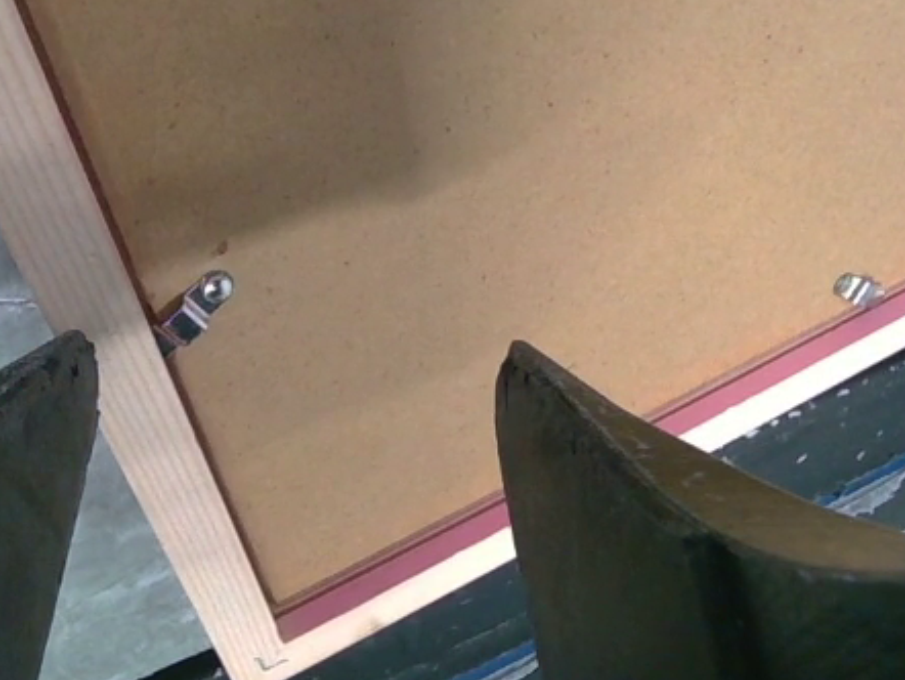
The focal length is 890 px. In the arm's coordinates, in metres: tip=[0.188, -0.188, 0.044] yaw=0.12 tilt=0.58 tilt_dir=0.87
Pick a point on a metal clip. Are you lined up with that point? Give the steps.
Metal clip: at (193, 308)
Where the gripper would land: (231, 265)
Error right in the image ≈ -0.008 m
Error up in the image ≈ -0.008 m
Image right, in the arm's axes = (cos(yaw), sin(yaw)) = (cos(0.12), sin(0.12)) = (0.993, 0.120)
Image up, in the arm's axes = (-sin(yaw), cos(yaw)) = (-0.120, 0.993)
Move = error right · image right + error up · image up = -0.008 · (0.993, 0.120) + (-0.008) · (-0.120, 0.993) = (-0.007, -0.009) m
Goal = tip + move = (0.188, -0.188) + (-0.007, -0.009) = (0.181, -0.197) m
Length of the move = √((-0.007)² + (-0.009)²) = 0.011 m
Lined up (within 0.02 m)? 0.011 < 0.02, so yes
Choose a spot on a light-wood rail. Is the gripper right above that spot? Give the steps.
Light-wood rail: at (3, 144)
Where the gripper would land: (231, 265)
Error right in the image ≈ -0.038 m
Error up in the image ≈ 0.033 m
Image right, in the arm's axes = (cos(yaw), sin(yaw)) = (cos(0.12), sin(0.12)) = (0.993, 0.120)
Image up, in the arm's axes = (-sin(yaw), cos(yaw)) = (-0.120, 0.993)
Move = error right · image right + error up · image up = -0.038 · (0.993, 0.120) + 0.033 · (-0.120, 0.993) = (-0.042, 0.028) m
Goal = tip + move = (0.188, -0.188) + (-0.042, 0.028) = (0.146, -0.160) m
Length of the move = √((-0.042)² + 0.028²) = 0.050 m
Lined up (within 0.02 m)? 0.050 ≥ 0.02, so no
